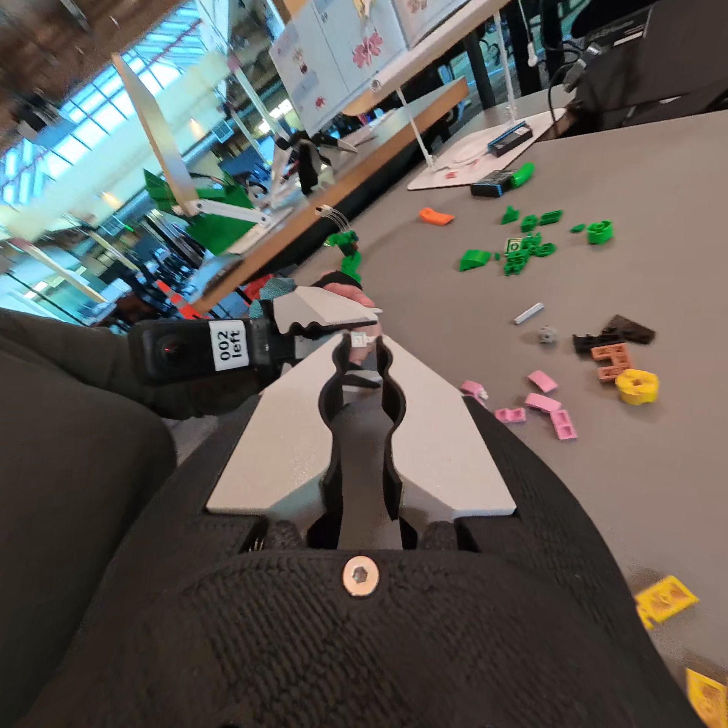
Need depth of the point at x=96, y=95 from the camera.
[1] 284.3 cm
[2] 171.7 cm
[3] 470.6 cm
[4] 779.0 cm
[3] 470.6 cm
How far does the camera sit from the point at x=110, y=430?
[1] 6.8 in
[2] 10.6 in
[2] 10.6 in
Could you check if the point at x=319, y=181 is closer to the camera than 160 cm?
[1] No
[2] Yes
[2] Yes
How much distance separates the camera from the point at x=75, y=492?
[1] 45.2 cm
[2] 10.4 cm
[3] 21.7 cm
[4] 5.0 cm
[3] 21.7 cm
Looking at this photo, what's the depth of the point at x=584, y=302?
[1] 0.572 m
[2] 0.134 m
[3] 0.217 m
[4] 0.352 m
[3] 0.217 m
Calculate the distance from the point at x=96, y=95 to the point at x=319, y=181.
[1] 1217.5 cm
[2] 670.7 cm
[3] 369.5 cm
[2] 670.7 cm
